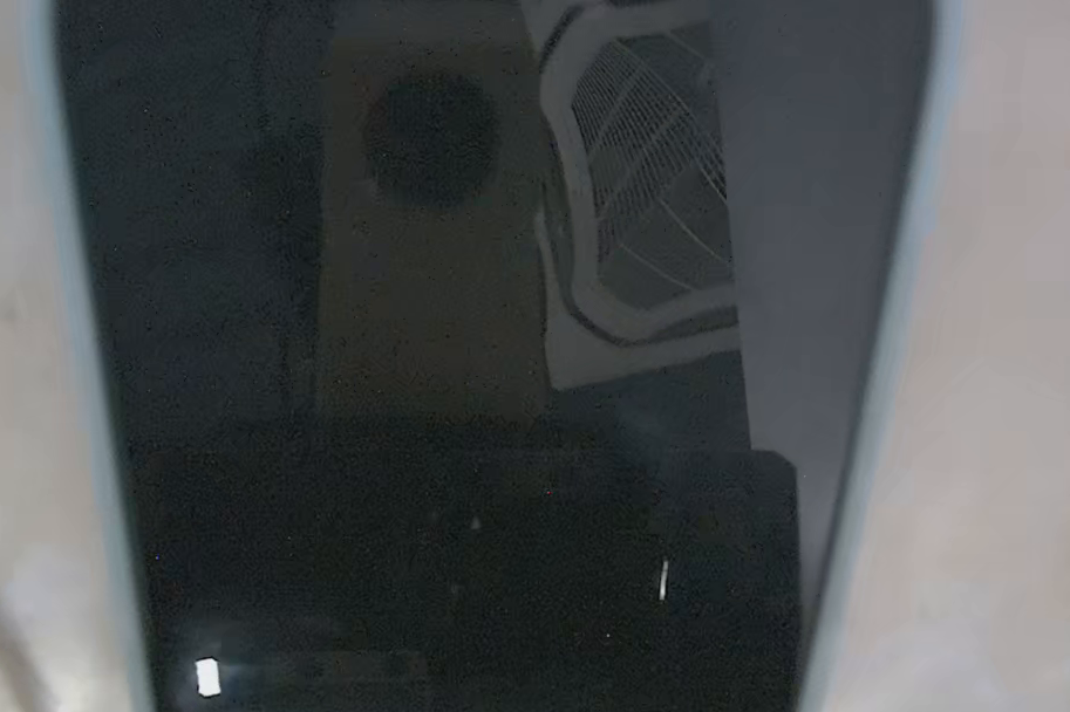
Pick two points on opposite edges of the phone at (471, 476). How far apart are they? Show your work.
True span: about 8.2 cm
Edge pixels: (97, 476), (865, 476)
Span in the image = 865 - 97 = 768 px
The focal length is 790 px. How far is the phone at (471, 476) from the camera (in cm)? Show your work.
Distance from the camera = focal length * true span / span in the image = 790 * 8.2 / 768 = 8.4 cm
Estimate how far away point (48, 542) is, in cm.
8.6
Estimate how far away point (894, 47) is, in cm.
7.2
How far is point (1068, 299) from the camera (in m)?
0.082
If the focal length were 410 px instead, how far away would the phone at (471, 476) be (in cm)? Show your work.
Distance from the camera = focal length * true span / span in the image = 410 * 8.2 / 768 = 4.4 cm
